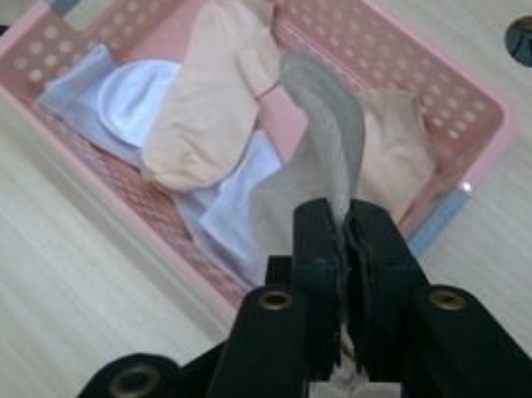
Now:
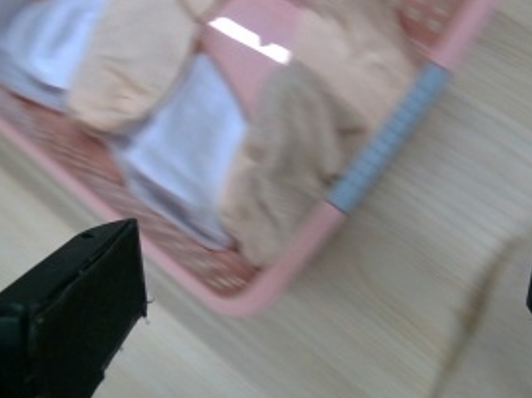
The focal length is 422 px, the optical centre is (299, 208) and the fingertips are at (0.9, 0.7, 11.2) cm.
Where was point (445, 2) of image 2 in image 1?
[466, 124]
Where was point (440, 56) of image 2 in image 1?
[463, 179]
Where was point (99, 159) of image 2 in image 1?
[168, 212]
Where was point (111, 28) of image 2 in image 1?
[183, 98]
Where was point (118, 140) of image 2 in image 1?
[184, 196]
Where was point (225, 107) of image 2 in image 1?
[275, 177]
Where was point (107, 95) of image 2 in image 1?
[180, 161]
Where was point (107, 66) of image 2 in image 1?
[181, 135]
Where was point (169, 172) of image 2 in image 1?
[233, 236]
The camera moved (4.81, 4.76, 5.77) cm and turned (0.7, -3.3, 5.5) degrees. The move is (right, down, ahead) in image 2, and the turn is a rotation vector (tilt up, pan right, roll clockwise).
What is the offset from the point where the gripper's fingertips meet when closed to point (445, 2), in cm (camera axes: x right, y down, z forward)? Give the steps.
Same point in image 1: (466, 124)
Lens distortion: small
Without the rotation = (466, 124) rotated by (-0.7, 3.3, -5.5) degrees = (485, 110)
Disparity in y = 110 − 2 = 108 px
Pixels from centre = 110 − 208 = -98 px
Depth = (focal length × move down − pixels from centre × move ahead) / disparity = (422 × 4.76 − (-98) × 5.77) / 108 = (2008.72 − (-565.46)) / 108 = 2574.18 / 108 = 23.8 cm
Right of the camera ≈ 8.4 cm
Down from the camera ≈ -11.8 cm
Offset = (right, down, depth) − fingertips = (8.4, -11.8, 23.8) − (0.9, 0.7, 11.2) = (7.5, -12.5, 12.6) cm
Would closing now pinch that exact spot? no
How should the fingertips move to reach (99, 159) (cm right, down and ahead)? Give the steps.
Same point in image 1: (168, 212)
Lens distortion: small
Without the rotation = (168, 212) rotated by (-0.7, 3.3, -5.5) degrees = (195, 228)
Disparity in x = 195 − 99 = 96 px
Pixels from centre = 195 − 299 = -104 px
Depth = (focal length × move right − pixels from centre × move ahead) / disparity = (422 × 4.81 − (-104) × 5.77) / 96 = (2029.82 − (-600.08)) / 96 = 2629.9 / 96 = 27.4 cm
Right of the camera = (x − centre x) × depth / focal length = (99 − 299) × 27.4 / 422 = -13.0 cm
Down from the camera = (y − centre y) × depth / focal length = (159 − 208) × 27.4 / 422 = -3.2 cm
Offset = (right, down, depth) − fingertips = (-13.0, -3.2, 27.4) − (0.9, 0.7, 11.2) = (-13.9, -3.9, 16.2) cm
Would closing now pinch that exact spot? no
